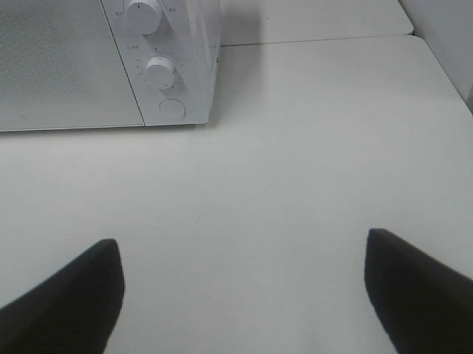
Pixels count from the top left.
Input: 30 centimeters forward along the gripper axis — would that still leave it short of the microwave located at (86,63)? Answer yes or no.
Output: yes
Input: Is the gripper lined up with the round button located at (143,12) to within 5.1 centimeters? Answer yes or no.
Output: no
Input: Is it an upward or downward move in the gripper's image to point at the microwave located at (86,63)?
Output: up
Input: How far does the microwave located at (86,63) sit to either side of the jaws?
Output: left: 17.9 centimeters
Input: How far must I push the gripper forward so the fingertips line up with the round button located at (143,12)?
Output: 32.6 centimeters
